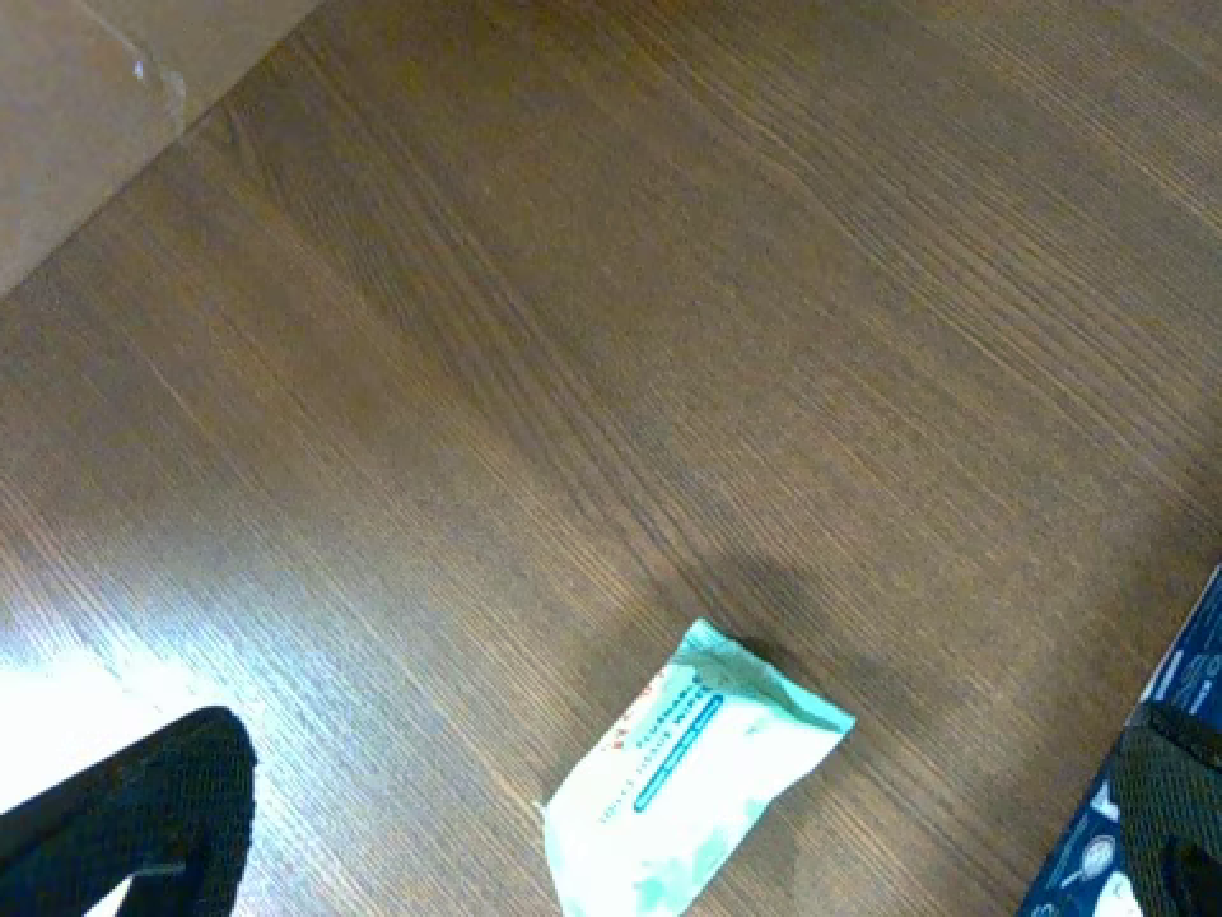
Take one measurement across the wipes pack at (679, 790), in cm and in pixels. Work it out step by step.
Physical span ≈ 6.1 cm
Endpoints: (608, 731), (739, 840)
Apparent span = √((739 − 608)² + (840 − 731)²) = 170 px
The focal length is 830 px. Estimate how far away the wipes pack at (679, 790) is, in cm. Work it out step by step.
Depth = focal length × physical span ÷ apparent span = 830 × 6.1 ÷ 170 = 29.8 cm
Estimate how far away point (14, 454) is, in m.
0.392
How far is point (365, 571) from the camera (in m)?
0.362
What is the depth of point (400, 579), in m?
0.359
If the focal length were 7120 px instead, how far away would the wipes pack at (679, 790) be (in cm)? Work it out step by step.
Depth = focal length × physical span ÷ apparent span = 7120 × 6.1 ÷ 170 = 255.5 cm
